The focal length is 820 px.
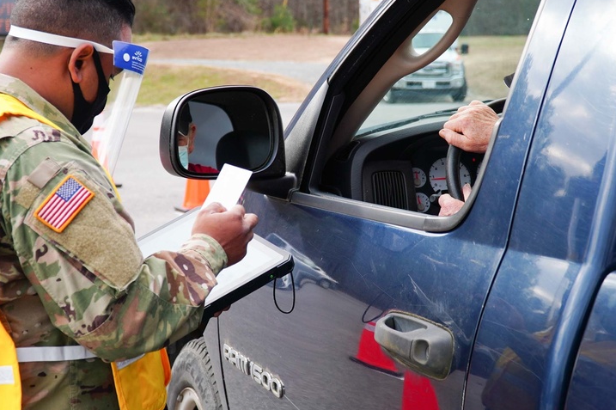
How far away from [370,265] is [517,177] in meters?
0.46

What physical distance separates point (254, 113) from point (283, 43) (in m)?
39.0

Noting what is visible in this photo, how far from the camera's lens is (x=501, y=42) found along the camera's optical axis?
3026mm

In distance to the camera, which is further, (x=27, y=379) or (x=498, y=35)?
(x=498, y=35)

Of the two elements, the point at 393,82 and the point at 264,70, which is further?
the point at 264,70

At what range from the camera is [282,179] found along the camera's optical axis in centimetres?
230

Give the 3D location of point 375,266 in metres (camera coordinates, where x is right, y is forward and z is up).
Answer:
(0.15, 1.77, -0.13)

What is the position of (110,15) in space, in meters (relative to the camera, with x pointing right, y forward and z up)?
(-0.46, 1.89, 0.44)

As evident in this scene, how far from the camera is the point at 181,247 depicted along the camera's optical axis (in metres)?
1.85

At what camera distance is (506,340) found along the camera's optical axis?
1.34 metres

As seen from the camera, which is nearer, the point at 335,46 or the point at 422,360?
the point at 422,360

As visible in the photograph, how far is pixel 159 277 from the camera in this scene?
67.0 inches

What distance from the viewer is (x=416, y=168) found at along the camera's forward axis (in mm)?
2635

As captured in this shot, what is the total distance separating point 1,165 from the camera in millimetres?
1627

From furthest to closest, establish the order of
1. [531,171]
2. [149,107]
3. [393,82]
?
[149,107]
[393,82]
[531,171]

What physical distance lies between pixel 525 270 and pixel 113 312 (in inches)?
31.3

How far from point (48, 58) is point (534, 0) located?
1.57m

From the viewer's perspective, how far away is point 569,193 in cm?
131

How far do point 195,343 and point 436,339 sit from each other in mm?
1577

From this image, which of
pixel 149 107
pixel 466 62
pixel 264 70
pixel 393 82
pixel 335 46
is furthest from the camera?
pixel 335 46

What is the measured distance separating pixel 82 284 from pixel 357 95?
1.13m

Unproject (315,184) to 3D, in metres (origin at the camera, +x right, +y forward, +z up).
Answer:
(0.02, 2.39, 0.06)

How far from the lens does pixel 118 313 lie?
164 cm
